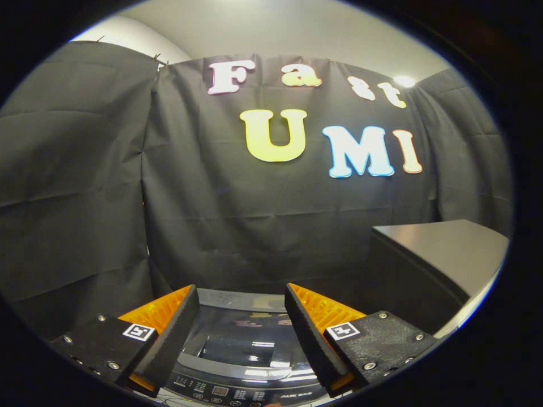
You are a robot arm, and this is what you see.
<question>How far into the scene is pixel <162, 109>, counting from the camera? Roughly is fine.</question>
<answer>It's about 694 millimetres away.</answer>
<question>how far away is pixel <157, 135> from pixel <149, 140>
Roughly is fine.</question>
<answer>Just about 49 millimetres.</answer>
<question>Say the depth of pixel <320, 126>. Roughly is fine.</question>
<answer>Around 847 millimetres.</answer>
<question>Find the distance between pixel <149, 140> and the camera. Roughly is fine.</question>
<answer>Around 676 millimetres.</answer>
